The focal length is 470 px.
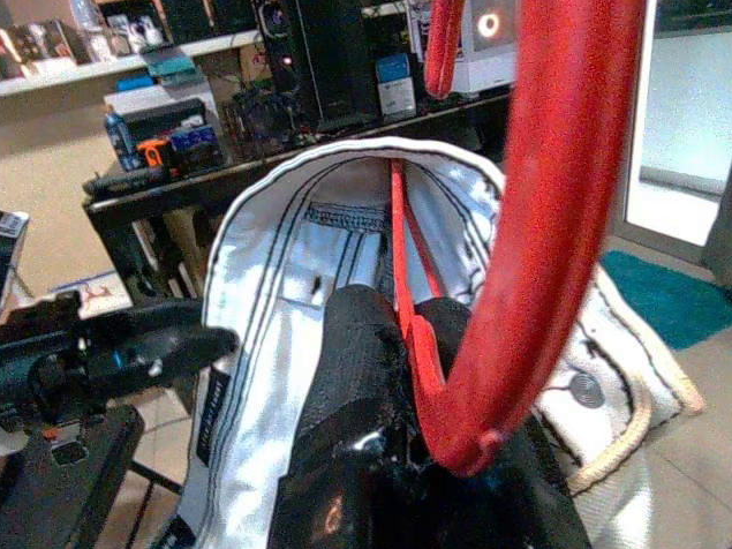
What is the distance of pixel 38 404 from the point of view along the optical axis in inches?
9.21

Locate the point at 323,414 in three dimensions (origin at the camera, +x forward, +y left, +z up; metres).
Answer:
(0.063, 0.006, -0.019)

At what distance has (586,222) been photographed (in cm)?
4.7

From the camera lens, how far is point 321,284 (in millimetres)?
172

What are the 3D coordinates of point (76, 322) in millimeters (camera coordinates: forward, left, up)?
(249, 156, -26)

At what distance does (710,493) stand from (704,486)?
0.013m

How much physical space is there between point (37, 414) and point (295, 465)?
23.5 centimetres

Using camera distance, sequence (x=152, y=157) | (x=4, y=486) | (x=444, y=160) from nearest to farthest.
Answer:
(x=444, y=160) < (x=4, y=486) < (x=152, y=157)

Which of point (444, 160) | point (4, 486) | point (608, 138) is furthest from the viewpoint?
point (4, 486)

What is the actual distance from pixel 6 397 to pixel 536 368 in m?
0.268

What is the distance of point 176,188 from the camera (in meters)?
1.094

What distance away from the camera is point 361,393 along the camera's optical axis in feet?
0.204

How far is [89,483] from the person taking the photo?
76.5 centimetres

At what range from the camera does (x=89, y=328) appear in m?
0.249

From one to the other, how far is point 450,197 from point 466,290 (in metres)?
0.026

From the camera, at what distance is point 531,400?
53 millimetres

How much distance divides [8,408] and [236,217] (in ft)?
0.537

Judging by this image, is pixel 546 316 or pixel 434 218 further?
pixel 434 218

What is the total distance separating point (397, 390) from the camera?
0.210ft

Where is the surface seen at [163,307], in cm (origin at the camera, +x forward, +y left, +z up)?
(26.2, 11.5, -1.8)

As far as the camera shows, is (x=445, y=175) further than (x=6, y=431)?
No

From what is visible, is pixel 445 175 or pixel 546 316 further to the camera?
pixel 445 175
